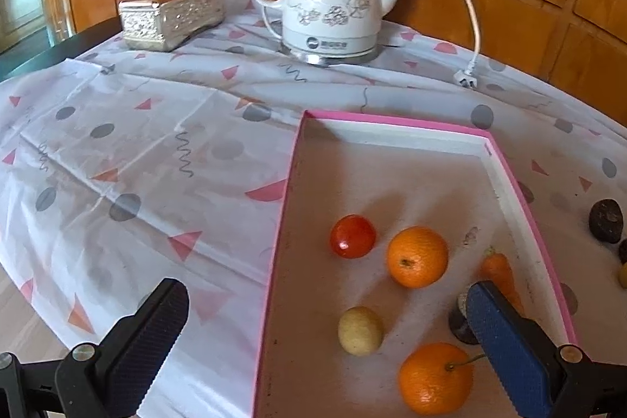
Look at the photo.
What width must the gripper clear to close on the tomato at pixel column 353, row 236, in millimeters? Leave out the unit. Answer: 29
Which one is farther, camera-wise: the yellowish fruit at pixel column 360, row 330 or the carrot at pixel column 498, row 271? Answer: carrot
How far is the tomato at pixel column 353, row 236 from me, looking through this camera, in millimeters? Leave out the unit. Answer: 211
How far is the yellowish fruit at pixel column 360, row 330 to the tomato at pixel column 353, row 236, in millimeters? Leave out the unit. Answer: 64
